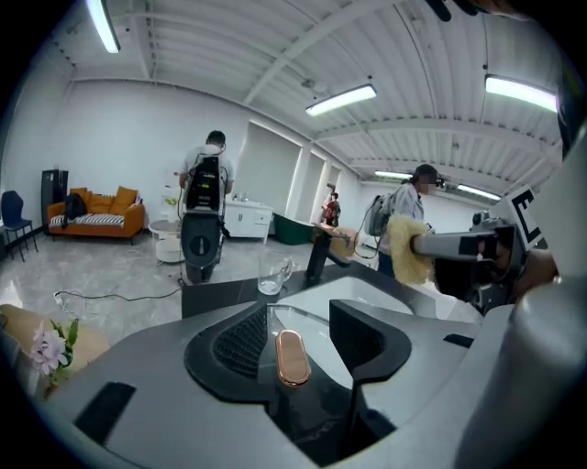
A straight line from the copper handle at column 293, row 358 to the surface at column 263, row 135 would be 11.5 ft long.
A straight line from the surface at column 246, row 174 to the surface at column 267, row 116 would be 4.6 ft long.
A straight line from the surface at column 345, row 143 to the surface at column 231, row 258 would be 12.4 ft long.
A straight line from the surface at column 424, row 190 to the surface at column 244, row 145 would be 10.0 ft long.
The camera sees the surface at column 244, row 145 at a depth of 8.1 ft.
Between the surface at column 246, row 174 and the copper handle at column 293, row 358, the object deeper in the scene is the surface at column 246, row 174.
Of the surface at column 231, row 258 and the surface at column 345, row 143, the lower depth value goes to the surface at column 231, row 258.
